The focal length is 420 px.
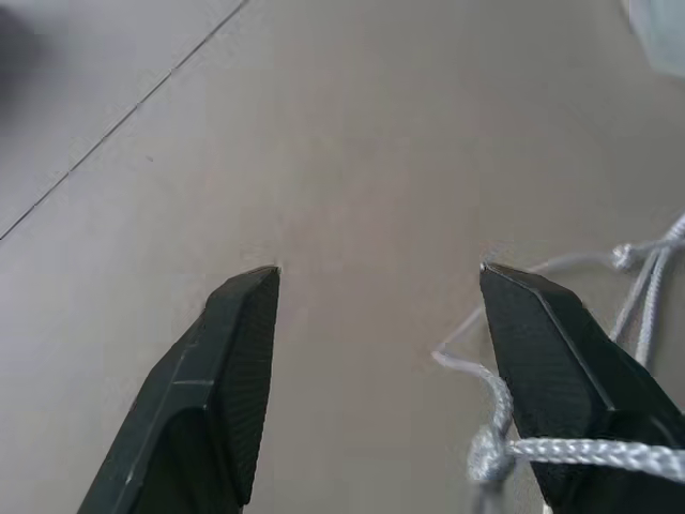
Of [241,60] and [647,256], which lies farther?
[241,60]

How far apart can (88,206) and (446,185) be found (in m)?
0.185

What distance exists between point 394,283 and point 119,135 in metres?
0.183

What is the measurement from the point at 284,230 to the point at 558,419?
0.151 metres

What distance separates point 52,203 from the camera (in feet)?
0.744

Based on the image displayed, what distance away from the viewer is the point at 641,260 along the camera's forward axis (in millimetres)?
162

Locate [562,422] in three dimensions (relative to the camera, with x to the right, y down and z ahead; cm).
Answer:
(3.4, 2.6, 6.5)

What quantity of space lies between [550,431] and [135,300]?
0.604 feet

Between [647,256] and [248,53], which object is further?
[248,53]

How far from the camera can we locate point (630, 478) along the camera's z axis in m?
0.055

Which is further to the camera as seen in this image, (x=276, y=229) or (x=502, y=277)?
(x=276, y=229)

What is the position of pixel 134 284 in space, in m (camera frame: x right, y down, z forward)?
(-0.100, 0.013, 0.200)

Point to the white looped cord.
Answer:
[558,450]

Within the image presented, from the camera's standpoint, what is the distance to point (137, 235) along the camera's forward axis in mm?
210

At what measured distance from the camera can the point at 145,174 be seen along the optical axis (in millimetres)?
228

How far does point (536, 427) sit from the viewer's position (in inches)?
2.89

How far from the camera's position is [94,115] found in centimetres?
24.9

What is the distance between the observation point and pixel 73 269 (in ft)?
0.683
